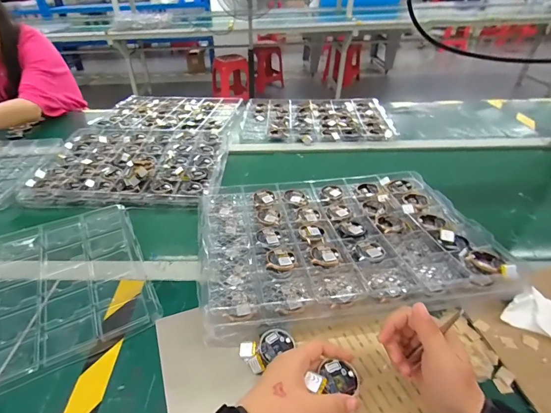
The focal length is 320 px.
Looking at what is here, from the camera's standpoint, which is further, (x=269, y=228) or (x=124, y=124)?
(x=124, y=124)

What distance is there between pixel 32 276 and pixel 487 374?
64.5cm

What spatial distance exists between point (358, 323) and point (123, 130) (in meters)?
0.789

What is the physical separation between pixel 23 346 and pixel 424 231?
0.609 meters

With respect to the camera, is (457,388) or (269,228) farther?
(269,228)

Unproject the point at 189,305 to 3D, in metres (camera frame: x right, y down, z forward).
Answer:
(-0.128, 0.146, 0.463)

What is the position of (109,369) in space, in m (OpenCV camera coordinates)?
(-0.209, 0.205, 0.386)

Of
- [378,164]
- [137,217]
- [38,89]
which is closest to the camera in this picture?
[137,217]

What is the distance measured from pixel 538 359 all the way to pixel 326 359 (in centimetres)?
25.9

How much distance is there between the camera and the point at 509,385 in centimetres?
39.9

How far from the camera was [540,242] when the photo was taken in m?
0.617

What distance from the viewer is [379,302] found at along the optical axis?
45.3 centimetres

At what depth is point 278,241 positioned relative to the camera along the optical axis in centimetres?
52.8

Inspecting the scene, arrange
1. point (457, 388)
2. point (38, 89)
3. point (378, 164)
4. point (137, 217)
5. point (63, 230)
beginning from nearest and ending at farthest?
point (457, 388) < point (63, 230) < point (137, 217) < point (378, 164) < point (38, 89)

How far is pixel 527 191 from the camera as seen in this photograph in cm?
71.8

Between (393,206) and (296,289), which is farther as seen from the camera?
(393,206)

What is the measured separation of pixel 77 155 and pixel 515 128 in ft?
4.252

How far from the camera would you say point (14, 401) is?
34.7 centimetres

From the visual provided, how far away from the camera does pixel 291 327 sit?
0.443 meters

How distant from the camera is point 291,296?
442 millimetres

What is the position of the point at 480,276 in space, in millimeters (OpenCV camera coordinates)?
(283, 97, 478)

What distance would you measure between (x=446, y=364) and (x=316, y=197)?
0.373 meters

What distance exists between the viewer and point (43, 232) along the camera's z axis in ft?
1.835
